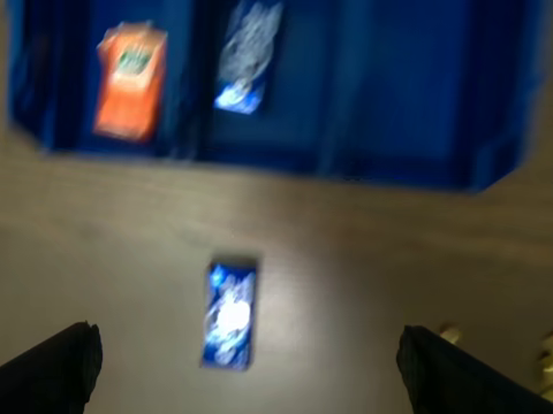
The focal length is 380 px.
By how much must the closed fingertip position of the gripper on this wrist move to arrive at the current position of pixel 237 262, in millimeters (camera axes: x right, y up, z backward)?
(-25, -12, -195)

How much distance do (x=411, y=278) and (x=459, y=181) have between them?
82 millimetres

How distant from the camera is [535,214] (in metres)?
0.29

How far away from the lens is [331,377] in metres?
0.30

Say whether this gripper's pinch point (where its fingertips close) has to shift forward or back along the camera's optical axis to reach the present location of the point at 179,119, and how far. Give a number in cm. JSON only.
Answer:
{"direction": "forward", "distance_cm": 14.6}

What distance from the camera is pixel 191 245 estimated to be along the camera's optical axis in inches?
11.57

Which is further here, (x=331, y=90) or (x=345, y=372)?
(x=345, y=372)

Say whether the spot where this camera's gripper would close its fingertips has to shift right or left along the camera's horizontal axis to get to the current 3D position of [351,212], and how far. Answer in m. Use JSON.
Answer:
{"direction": "right", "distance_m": 0.063}

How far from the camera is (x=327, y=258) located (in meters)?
0.29

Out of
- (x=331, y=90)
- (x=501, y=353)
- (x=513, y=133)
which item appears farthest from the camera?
(x=501, y=353)

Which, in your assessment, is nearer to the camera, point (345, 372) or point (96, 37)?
point (96, 37)

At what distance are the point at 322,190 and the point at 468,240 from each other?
4.63 inches

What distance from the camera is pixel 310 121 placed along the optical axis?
28.5 centimetres

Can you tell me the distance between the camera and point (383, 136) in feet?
0.94

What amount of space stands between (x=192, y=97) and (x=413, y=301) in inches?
8.76

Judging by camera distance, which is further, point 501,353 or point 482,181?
point 501,353

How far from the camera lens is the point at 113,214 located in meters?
0.29

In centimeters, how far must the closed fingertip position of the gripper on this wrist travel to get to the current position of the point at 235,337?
18.5

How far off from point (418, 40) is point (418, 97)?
0.04 meters

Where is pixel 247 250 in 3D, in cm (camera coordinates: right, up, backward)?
(-2.3, -3.4, -29.4)

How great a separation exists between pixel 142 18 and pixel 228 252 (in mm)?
189

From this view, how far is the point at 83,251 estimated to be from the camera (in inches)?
11.57

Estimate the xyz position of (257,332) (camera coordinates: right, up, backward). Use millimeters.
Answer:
(-15, -100, -298)

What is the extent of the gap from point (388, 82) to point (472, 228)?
5.02 inches

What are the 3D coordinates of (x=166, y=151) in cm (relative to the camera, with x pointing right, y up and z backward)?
(-7.7, 3.9, -26.1)

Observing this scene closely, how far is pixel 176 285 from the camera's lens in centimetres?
29.6

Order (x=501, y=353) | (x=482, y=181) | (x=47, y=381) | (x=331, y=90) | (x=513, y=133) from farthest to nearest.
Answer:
1. (x=501, y=353)
2. (x=331, y=90)
3. (x=482, y=181)
4. (x=513, y=133)
5. (x=47, y=381)
